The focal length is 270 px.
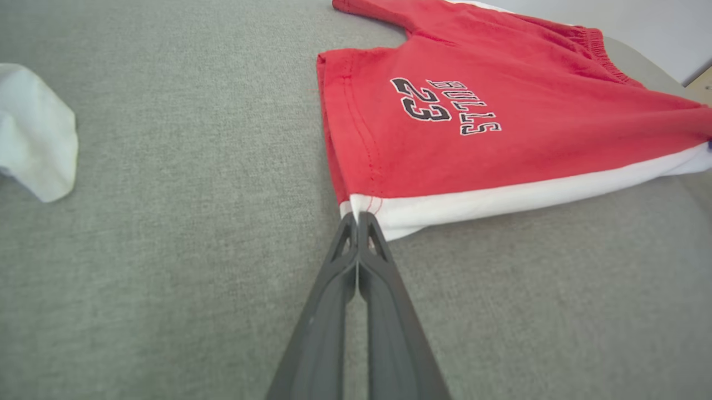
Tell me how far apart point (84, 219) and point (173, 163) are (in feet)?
0.129

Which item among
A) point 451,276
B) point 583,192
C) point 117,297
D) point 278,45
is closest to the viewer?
point 117,297

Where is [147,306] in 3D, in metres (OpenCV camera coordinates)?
(-0.073, 0.041, 0.094)

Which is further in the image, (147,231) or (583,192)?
(583,192)

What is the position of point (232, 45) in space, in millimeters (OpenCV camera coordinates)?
(-82, -99, 182)

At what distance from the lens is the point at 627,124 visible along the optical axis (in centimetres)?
17.4

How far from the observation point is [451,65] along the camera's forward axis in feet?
0.645

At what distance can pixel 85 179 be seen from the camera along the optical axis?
112mm

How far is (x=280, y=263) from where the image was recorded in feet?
0.361

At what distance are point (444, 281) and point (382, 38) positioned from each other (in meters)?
0.200

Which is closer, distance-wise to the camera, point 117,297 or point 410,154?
point 117,297

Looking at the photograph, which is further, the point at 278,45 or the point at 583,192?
the point at 278,45

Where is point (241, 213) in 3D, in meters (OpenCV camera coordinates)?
(-0.048, 0.009, 0.117)

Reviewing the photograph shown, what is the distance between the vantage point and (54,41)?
0.525 ft

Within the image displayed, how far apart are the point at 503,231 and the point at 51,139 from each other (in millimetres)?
209

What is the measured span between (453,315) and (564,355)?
0.190 ft

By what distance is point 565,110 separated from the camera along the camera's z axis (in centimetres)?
18.7

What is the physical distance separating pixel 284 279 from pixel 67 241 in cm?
8.3

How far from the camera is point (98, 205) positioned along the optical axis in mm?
107

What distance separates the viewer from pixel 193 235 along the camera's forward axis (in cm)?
10.9

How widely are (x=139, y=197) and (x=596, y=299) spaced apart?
0.223 metres

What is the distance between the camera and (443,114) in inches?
6.02

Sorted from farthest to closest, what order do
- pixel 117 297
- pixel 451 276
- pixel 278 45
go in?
pixel 278 45, pixel 451 276, pixel 117 297
